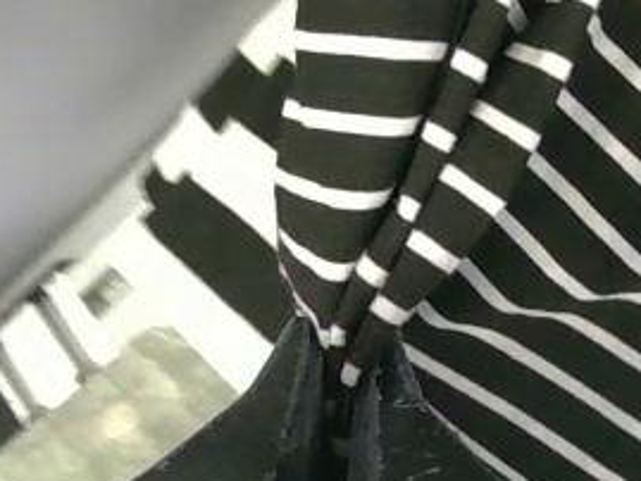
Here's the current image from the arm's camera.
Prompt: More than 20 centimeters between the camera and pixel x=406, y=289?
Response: No

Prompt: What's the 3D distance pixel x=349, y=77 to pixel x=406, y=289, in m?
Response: Just about 0.031 meters.

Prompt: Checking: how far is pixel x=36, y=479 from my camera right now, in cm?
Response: Pixel x=36, y=479 sits about 31.1 centimeters away.

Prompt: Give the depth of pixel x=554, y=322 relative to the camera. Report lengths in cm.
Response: Around 18.4 centimeters.

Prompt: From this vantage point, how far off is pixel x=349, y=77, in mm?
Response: I'd estimate 130 millimeters.

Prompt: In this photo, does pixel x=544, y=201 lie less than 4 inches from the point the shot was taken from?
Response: No

